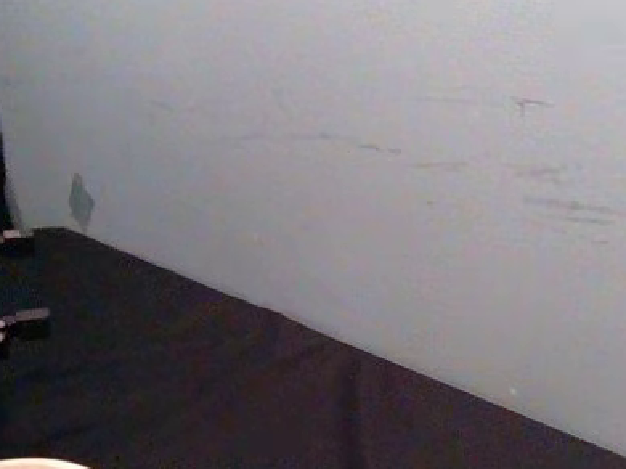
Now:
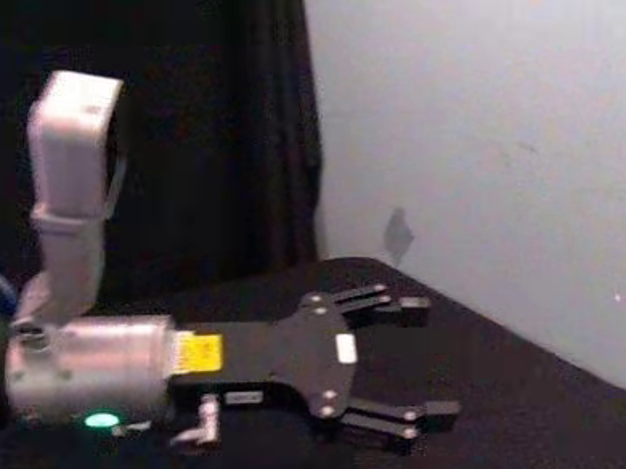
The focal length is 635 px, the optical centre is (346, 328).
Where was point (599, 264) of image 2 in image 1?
[233, 203]
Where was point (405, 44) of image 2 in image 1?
[52, 13]
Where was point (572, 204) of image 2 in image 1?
[205, 154]
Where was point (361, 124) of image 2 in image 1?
[29, 94]
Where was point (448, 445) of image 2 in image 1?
[106, 369]
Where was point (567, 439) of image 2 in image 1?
[212, 349]
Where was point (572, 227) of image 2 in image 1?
[209, 173]
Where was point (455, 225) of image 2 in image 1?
[124, 185]
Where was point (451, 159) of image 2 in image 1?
[110, 123]
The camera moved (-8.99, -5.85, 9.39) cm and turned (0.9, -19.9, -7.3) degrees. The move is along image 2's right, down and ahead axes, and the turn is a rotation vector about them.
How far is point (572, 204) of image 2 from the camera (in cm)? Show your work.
In image 1: (205, 154)
Lens distortion: small
Corrected for the turn = (205, 154) rotated by (-0.9, 19.9, 7.3) degrees = (450, 164)
Disparity in x = 450 - 572 = -122 px
Pixels from centre = 450 - 346 = 104 px
Depth = (focal length * move right - pixels from centre * move ahead) / disparity = (635 * (-8.99) - 104 * 9.39) / (-122) = (-5708.65 - 976.56) / (-122) = -6685.21 / (-122) = 54.8 cm
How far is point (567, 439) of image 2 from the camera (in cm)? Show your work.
In image 1: (212, 349)
Lens distortion: small
Corrected for the turn = (212, 349) rotated by (-0.9, 19.9, 7.3) degrees = (432, 356)
Disparity in x = 432 - 567 = -135 px
Pixels from centre = 432 - 346 = 86 px
Depth = (focal length * move right - pixels from centre * move ahead) / disparity = (635 * (-8.99) - 86 * 9.39) / (-135) = (-5708.65 - 807.54) / (-135) = -6516.19 / (-135) = 48.3 cm
